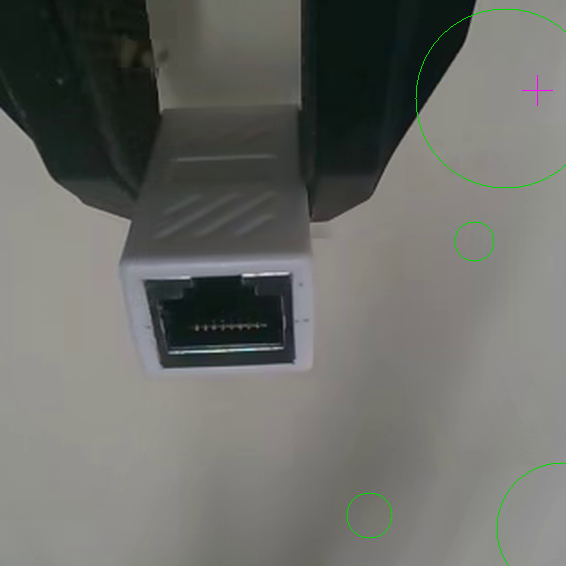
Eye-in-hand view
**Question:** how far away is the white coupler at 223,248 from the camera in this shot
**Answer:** ~77 mm.

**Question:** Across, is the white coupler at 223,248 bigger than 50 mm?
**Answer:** No.

